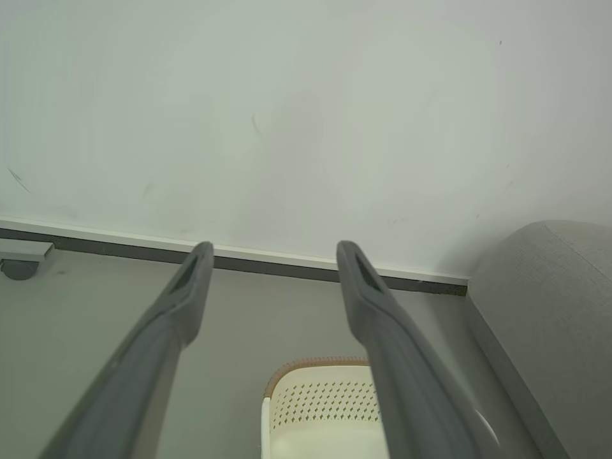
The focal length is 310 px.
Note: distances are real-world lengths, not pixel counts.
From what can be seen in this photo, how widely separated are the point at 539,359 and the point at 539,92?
1.567 ft

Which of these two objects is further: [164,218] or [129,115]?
[164,218]

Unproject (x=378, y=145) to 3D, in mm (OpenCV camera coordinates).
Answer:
(138, -164, 619)

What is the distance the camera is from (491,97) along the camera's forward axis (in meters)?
0.60

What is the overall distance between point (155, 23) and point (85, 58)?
0.13m

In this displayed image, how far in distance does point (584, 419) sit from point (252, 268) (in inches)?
24.49

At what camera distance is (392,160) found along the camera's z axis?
64.3cm

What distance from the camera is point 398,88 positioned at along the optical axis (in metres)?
0.56

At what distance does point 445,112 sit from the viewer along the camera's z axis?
23.70 inches

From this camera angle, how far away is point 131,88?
1.609 ft

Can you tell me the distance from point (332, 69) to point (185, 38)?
245mm

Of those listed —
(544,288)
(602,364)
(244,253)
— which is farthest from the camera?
(244,253)

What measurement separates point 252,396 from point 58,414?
0.29 metres

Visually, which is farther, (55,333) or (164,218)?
(164,218)

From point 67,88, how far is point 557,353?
915 millimetres

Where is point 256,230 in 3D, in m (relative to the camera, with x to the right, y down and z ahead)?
(-0.112, 0.002, 0.688)

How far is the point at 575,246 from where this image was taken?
574 millimetres

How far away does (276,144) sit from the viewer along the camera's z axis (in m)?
0.58

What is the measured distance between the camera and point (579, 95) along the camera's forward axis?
0.62 m

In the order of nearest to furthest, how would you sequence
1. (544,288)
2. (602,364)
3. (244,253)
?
(602,364)
(544,288)
(244,253)

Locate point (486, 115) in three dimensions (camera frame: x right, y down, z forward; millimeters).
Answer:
(340, -217, 616)

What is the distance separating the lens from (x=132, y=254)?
0.67 m

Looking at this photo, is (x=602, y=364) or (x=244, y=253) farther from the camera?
(x=244, y=253)
